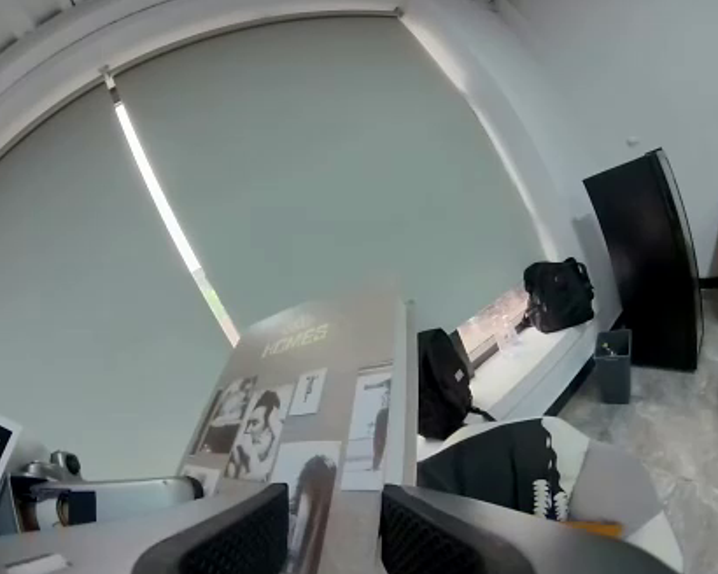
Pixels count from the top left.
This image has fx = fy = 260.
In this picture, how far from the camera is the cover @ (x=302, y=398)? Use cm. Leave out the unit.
12.0
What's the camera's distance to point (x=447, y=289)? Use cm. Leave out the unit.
122.1
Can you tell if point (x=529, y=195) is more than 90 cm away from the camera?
Yes
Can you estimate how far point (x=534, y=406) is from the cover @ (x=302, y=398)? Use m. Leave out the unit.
1.368
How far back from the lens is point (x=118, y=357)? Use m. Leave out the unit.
0.711
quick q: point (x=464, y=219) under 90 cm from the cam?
No
